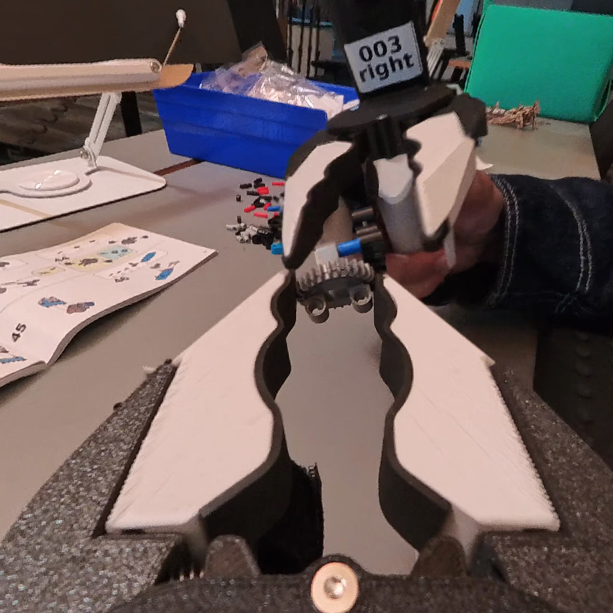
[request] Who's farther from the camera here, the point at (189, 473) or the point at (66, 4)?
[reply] the point at (66, 4)
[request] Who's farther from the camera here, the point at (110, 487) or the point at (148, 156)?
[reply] the point at (148, 156)
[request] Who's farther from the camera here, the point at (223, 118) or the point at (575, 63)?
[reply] the point at (575, 63)
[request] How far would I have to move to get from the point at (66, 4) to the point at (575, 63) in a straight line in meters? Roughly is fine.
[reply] approx. 1.29 meters
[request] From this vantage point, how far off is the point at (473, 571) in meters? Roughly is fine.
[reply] approx. 0.06 meters
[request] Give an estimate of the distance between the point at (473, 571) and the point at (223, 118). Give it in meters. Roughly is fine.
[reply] approx. 0.63 meters
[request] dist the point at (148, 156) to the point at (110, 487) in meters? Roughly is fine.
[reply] approx. 0.68 meters
